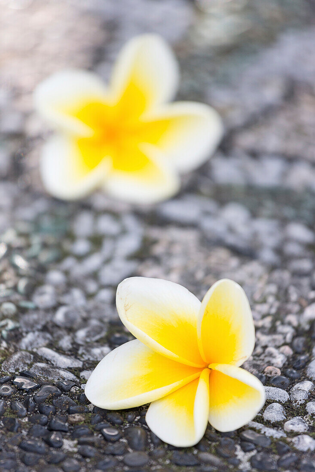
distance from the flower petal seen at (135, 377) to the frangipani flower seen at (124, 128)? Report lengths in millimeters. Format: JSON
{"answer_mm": 125}

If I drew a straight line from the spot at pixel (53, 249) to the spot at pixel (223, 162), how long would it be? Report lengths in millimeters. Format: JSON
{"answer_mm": 100}

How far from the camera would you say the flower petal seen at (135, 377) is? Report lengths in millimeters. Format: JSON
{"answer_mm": 226}

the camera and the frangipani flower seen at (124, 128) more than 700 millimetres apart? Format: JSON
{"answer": false}

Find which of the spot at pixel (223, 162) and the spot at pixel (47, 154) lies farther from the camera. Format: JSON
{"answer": "spot at pixel (223, 162)"}

